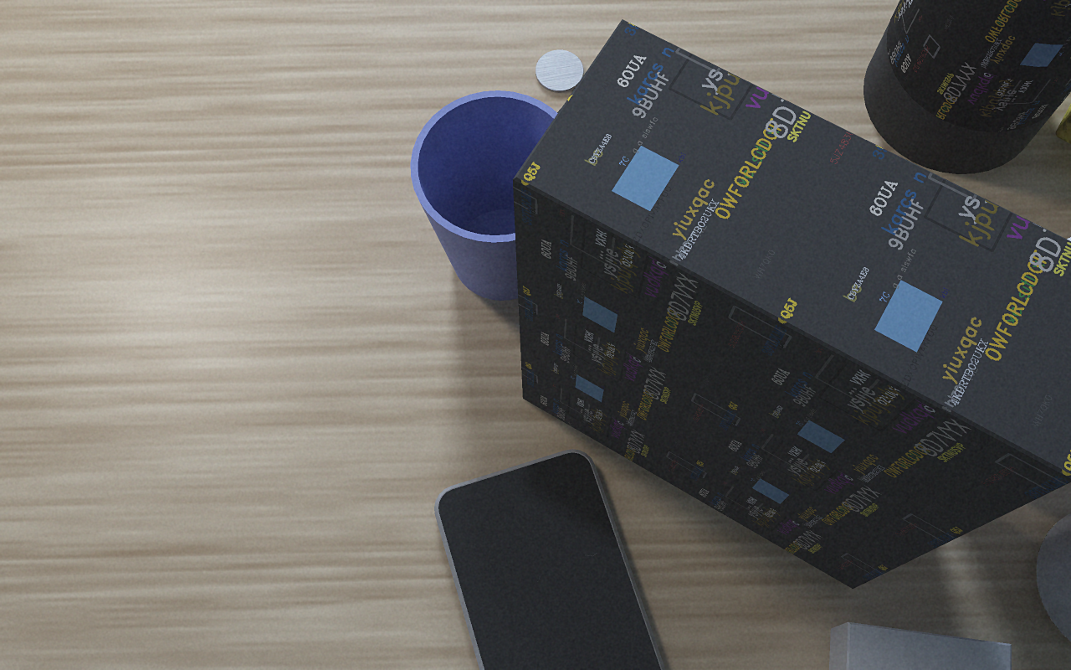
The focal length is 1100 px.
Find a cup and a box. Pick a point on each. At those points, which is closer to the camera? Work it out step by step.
Cup: at (478, 182), depth ≈ 50.7 cm
Box: at (787, 314), depth ≈ 29.2 cm
Compare the depths: 29.2 < 50.7
Answer: box
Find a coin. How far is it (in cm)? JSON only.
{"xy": [559, 71], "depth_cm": 56.0}
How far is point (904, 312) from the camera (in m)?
0.292
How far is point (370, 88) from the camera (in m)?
0.560
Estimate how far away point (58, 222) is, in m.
0.534
